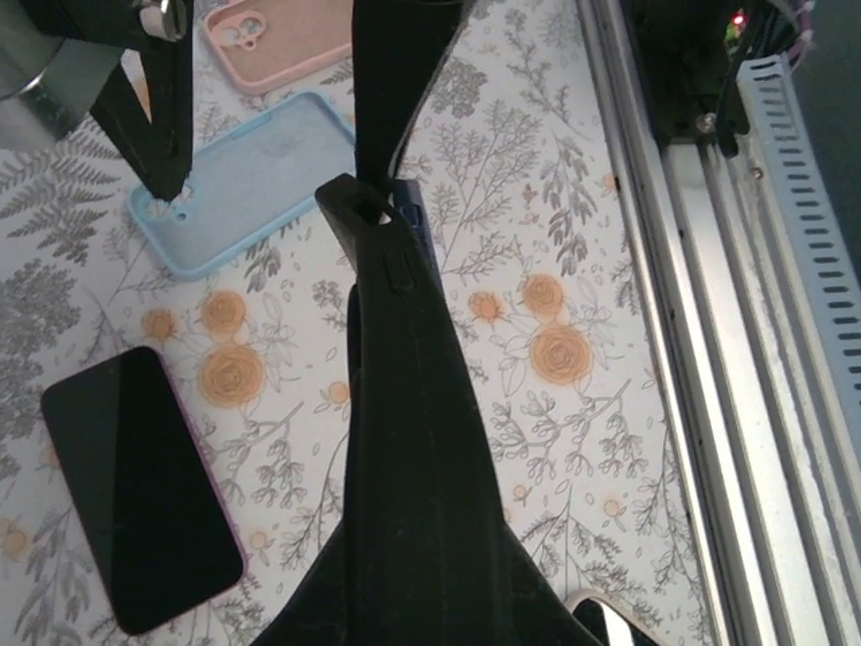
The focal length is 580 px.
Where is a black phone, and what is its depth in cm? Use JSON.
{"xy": [139, 481], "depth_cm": 31.9}
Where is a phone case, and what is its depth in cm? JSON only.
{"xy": [277, 39], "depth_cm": 42.9}
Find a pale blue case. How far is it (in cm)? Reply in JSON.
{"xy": [261, 168], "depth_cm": 39.0}
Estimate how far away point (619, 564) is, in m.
0.330
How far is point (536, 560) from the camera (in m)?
0.069
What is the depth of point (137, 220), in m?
0.366
